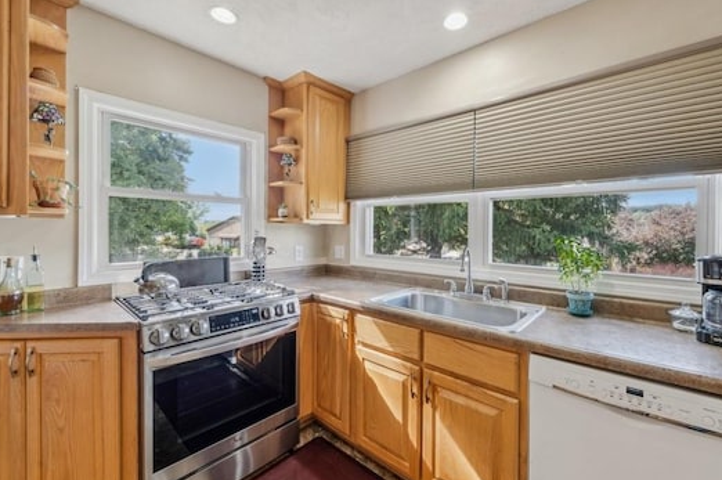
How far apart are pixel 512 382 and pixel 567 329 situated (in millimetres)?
334

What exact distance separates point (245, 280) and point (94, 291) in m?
0.85

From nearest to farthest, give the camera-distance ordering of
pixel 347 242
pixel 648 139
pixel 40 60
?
pixel 648 139
pixel 40 60
pixel 347 242

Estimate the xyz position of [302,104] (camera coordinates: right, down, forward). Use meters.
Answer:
(-0.44, -1.04, 2.57)

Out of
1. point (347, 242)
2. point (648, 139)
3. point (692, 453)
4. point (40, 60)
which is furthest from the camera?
point (347, 242)

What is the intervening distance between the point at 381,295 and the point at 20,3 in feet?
7.06

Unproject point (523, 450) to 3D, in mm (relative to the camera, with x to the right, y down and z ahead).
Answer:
(647, 828, 1346)

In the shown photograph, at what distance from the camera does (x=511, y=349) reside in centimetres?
136

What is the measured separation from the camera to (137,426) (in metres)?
1.54

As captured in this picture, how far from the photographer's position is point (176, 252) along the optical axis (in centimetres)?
227

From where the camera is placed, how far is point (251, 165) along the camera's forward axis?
2.61 meters

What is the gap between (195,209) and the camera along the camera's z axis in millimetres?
2364

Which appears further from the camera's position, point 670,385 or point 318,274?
point 318,274

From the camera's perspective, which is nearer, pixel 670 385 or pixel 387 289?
pixel 670 385

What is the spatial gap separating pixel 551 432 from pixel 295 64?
2.53 meters

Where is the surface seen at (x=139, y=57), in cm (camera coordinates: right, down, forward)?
(-131, -109, 203)

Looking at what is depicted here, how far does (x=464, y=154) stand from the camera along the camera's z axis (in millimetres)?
2125

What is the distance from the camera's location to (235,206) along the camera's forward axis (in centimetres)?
257

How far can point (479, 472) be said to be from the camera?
147 centimetres

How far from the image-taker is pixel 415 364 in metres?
1.68

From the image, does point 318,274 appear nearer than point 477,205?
No

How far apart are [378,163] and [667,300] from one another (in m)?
1.92

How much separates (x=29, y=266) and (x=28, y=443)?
0.78 metres
